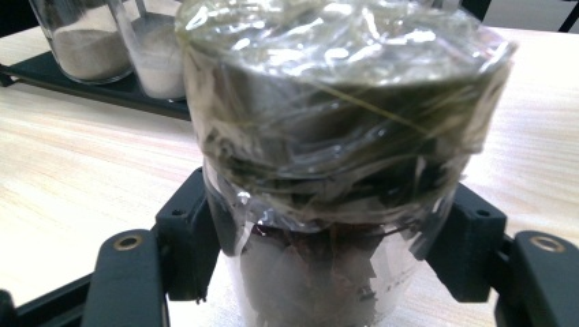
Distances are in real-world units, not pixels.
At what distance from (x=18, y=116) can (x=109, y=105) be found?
0.236 ft

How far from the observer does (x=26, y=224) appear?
16.7 centimetres

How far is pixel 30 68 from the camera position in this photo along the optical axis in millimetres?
276

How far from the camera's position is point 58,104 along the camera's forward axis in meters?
0.260

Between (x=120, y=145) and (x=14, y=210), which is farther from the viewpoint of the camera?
(x=120, y=145)

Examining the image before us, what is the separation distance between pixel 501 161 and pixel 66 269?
267mm

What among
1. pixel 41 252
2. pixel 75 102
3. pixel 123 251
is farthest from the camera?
pixel 75 102

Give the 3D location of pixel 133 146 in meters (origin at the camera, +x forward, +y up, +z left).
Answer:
(0.218, 0.014, 0.115)

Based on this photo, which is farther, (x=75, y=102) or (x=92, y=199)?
(x=75, y=102)

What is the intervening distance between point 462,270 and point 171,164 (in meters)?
0.183

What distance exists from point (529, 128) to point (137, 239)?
0.908 feet

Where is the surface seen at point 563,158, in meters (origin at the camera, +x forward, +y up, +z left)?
(0.201, 0.005, -0.188)

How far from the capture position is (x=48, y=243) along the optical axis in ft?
0.518

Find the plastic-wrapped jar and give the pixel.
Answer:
[335,136]

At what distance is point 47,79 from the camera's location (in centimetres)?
26.5

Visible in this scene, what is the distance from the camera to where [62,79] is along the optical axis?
10.28 inches

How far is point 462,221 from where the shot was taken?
74 mm

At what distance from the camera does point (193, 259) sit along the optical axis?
0.239 feet
